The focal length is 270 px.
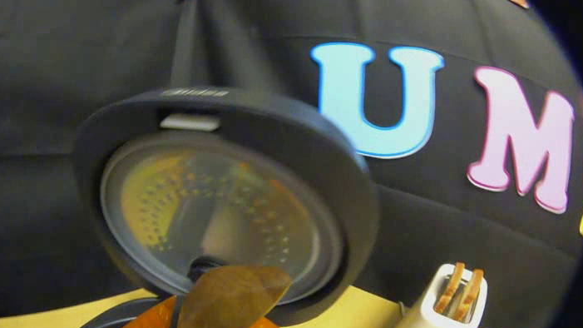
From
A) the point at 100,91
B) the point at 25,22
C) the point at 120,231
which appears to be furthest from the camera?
the point at 100,91

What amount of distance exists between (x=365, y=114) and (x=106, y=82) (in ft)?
2.77

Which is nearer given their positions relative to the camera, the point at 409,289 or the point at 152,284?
the point at 152,284

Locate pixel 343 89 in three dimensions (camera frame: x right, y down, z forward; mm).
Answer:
(134, -197, 615)

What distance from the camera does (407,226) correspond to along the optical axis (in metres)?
0.59

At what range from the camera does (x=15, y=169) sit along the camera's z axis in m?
0.48

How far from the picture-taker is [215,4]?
0.64m

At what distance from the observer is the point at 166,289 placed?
0.743ft

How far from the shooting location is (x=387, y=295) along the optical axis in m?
0.63

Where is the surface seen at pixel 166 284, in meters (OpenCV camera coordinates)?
(-0.121, 0.144, 0.230)

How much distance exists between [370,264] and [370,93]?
465 mm

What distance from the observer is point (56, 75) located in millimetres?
559

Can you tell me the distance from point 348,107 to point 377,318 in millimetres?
531

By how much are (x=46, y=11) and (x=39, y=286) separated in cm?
116.4

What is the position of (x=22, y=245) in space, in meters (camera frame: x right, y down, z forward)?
(-0.860, 0.310, 0.500)

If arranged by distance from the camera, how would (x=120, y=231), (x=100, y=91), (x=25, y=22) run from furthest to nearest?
(x=100, y=91), (x=25, y=22), (x=120, y=231)

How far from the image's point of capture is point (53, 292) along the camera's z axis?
598 millimetres

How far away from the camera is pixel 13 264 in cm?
45.9

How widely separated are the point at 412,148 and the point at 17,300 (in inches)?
54.02

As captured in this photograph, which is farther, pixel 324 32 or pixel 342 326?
pixel 324 32

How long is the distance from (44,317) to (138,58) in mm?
912

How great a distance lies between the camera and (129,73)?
76.3 centimetres

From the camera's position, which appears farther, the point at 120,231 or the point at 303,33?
the point at 303,33
